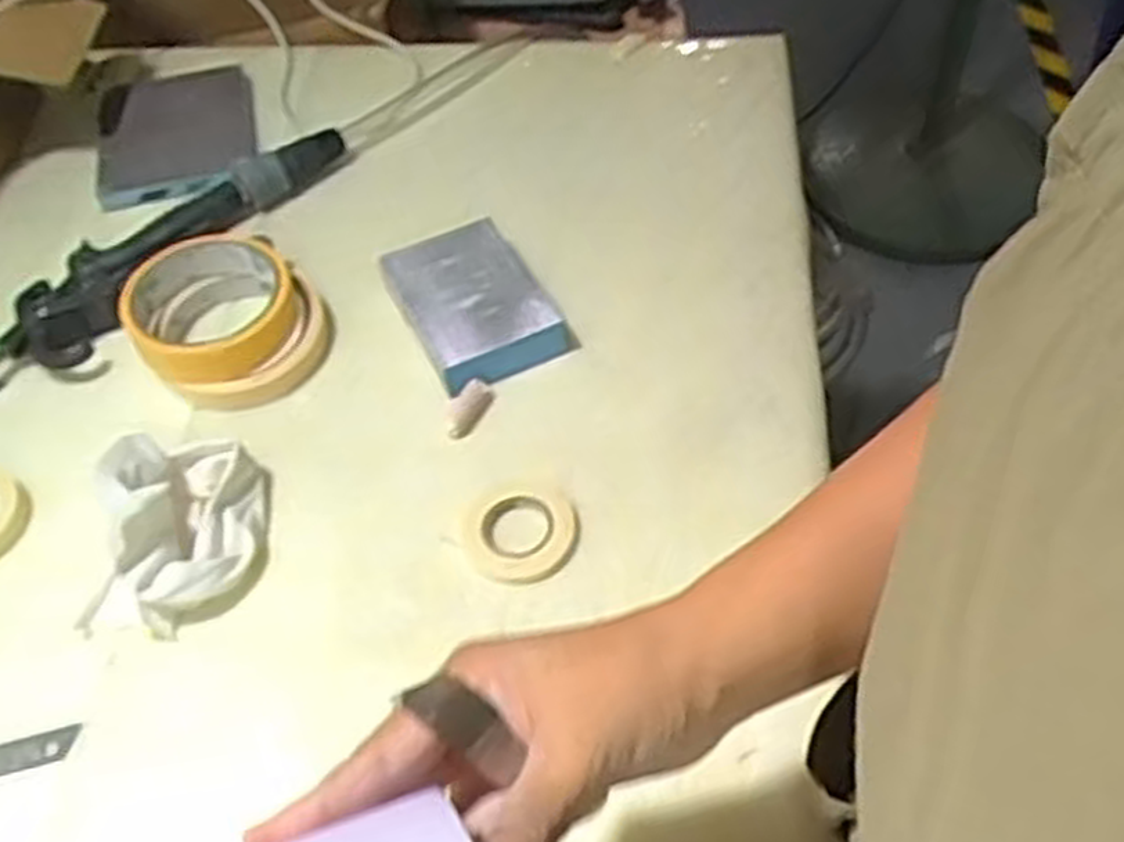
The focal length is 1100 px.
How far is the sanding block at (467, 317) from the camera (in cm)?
61.5
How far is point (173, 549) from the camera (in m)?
0.493
